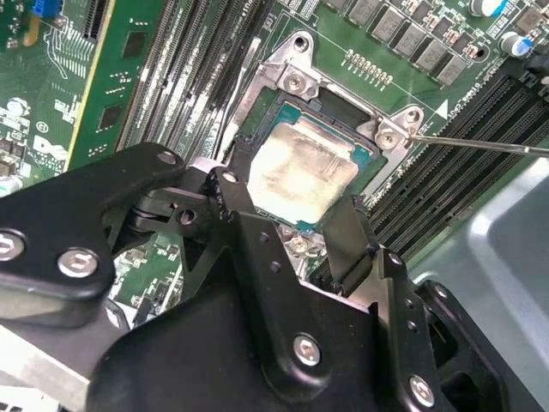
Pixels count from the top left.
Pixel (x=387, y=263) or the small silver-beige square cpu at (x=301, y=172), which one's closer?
pixel (x=387, y=263)

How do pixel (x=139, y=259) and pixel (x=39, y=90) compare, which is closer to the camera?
pixel (x=39, y=90)

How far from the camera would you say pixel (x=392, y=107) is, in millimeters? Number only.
141

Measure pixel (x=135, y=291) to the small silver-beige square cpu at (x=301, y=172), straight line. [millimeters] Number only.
135

